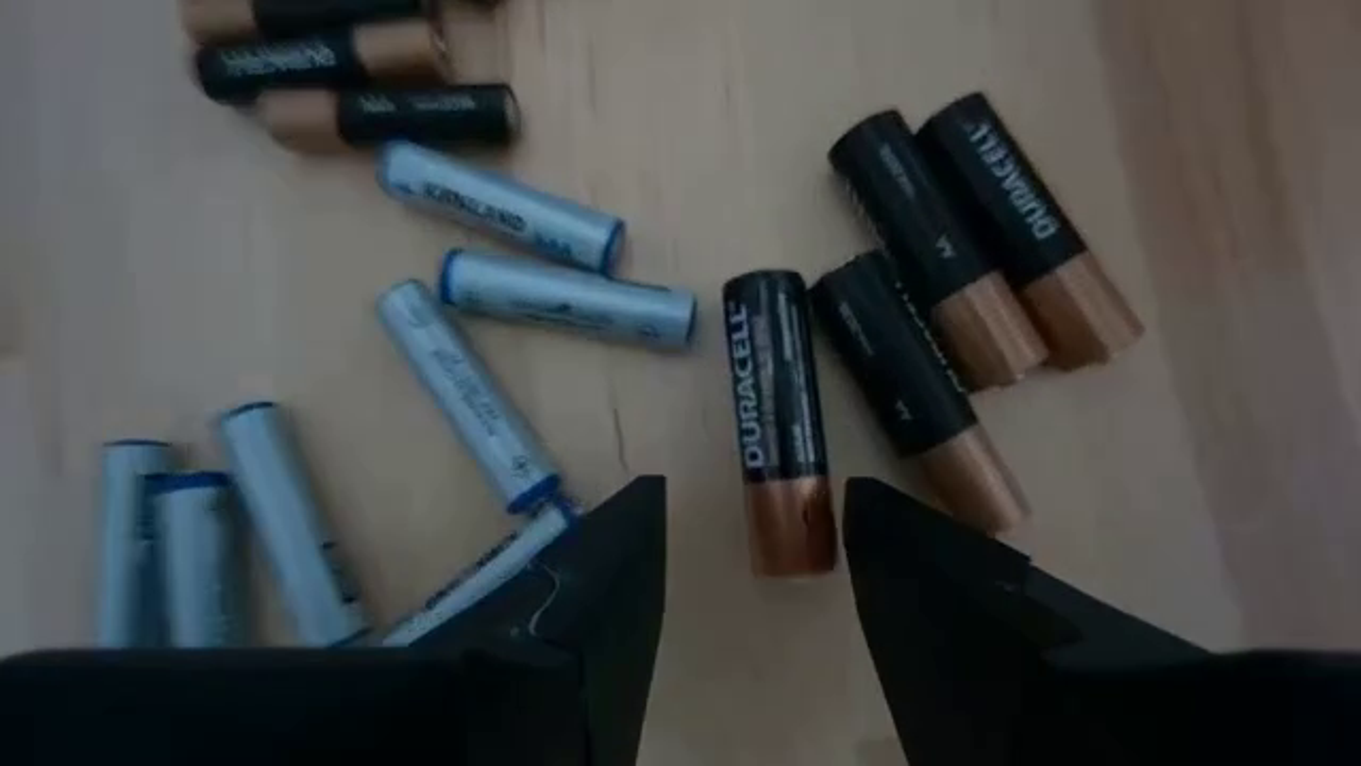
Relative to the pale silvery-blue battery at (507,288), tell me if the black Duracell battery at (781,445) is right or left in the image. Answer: right
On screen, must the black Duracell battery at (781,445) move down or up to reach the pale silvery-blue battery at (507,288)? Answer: up
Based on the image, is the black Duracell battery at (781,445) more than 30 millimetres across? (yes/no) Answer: no
